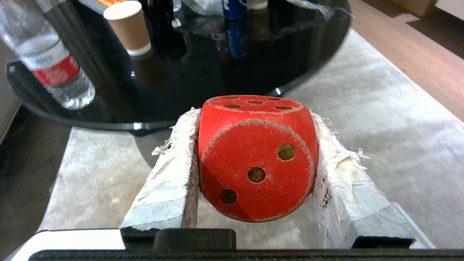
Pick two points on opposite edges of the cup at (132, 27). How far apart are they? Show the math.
True size ≈ 6.9 cm
Edges: (114, 32), (145, 24)
Size in the image = sqrt((145 - 114)^2 + (32 - 24)^2) = 32 px
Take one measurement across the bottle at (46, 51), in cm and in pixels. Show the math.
True size ≈ 6.9 cm
Edges: (27, 68), (60, 39)
Size in the image = sqrt((60 - 27)^2 + (68 - 39)^2) = 44 px
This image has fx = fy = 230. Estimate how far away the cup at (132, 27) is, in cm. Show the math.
Distance = focal length * true size / size in the image = 230 * 6.9 / 32 = 49.6 cm
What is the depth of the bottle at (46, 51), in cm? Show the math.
Distance = focal length * true size / size in the image = 230 * 6.9 / 44 = 36.1 cm
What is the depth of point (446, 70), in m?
1.057
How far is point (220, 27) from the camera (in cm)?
60.8
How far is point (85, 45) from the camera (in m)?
0.609
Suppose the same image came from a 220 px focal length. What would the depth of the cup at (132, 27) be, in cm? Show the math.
Distance = focal length * true size / size in the image = 220 * 6.9 / 32 = 47.4 cm
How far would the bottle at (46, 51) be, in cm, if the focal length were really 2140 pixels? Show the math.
Distance = focal length * true size / size in the image = 2140 * 6.9 / 44 = 335.6 cm
